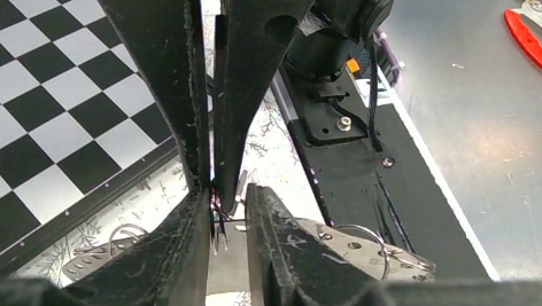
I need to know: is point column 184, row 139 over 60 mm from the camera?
Yes.
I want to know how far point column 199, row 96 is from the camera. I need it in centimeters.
I'd estimate 11.9 cm.
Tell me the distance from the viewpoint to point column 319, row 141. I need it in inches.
Estimated at 18.0 in.
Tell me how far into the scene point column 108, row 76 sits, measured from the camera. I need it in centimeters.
41.9 cm, roughly.
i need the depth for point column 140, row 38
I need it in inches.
Point column 140, row 38 sits about 3.9 in away.
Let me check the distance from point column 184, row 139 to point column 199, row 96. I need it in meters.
I get 0.016 m.
